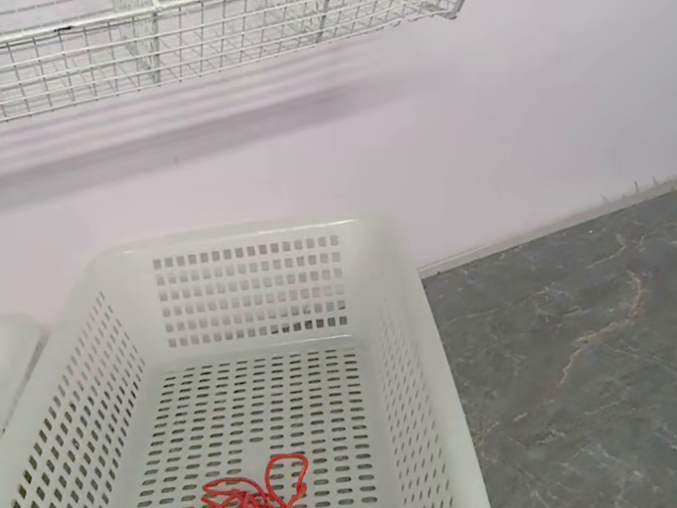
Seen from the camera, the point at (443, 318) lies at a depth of 24.5 in.
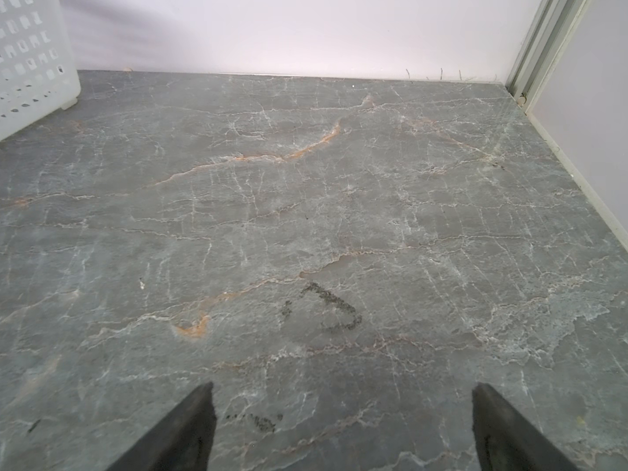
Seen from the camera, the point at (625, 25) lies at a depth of 10.1 in.
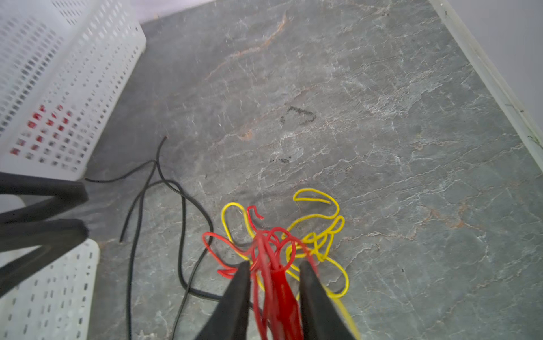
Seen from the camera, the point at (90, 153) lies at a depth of 11.6 in.
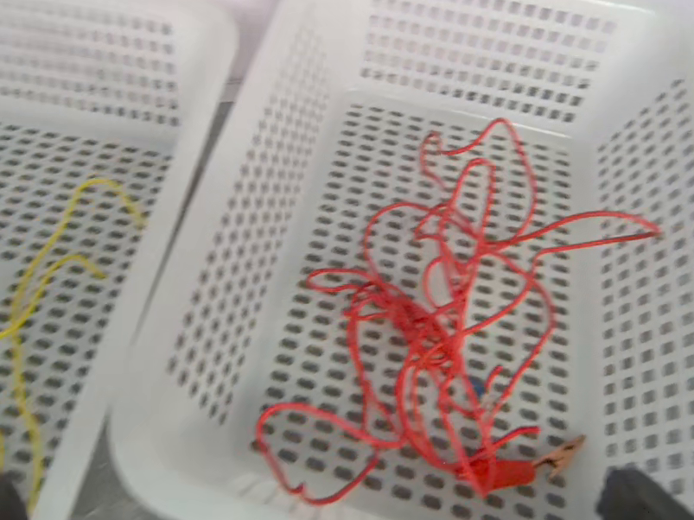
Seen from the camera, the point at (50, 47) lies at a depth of 15.0 in.
